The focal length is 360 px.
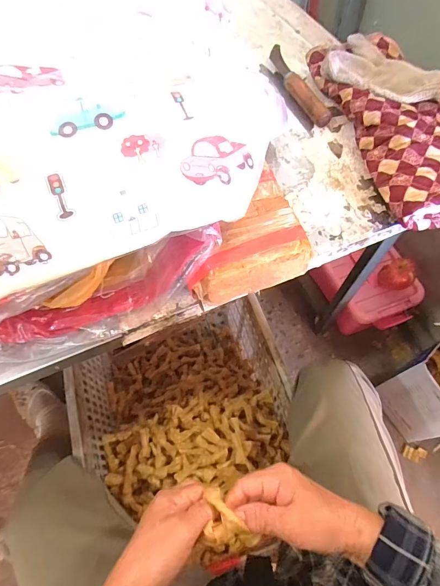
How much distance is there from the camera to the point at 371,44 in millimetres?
520

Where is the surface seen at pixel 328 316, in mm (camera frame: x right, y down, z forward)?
(263, 56, 866)

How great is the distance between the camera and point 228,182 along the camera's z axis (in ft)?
1.015

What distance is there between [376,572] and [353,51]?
62.6 centimetres

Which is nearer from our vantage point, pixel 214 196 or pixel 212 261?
pixel 214 196

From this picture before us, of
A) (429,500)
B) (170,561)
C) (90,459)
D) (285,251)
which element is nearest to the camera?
(170,561)

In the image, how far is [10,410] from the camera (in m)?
0.855

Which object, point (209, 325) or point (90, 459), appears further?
point (209, 325)

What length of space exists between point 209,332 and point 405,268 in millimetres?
489

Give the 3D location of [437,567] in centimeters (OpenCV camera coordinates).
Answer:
(16.4, 20.7, 26.9)

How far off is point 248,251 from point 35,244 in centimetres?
18.5

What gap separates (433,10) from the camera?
0.690 meters

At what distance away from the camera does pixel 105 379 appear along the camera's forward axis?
814mm

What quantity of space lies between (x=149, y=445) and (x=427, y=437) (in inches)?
22.82

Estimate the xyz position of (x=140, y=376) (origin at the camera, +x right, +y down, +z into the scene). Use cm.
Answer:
(-19.0, 20.0, 85.7)

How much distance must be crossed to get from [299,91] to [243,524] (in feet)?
1.771

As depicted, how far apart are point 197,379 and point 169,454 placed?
0.195 m

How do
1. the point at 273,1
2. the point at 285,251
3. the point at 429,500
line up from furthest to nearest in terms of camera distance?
the point at 429,500
the point at 273,1
the point at 285,251

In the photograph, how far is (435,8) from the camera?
0.685m

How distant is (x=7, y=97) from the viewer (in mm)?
309

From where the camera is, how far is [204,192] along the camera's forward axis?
301mm

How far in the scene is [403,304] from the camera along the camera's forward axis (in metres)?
0.832
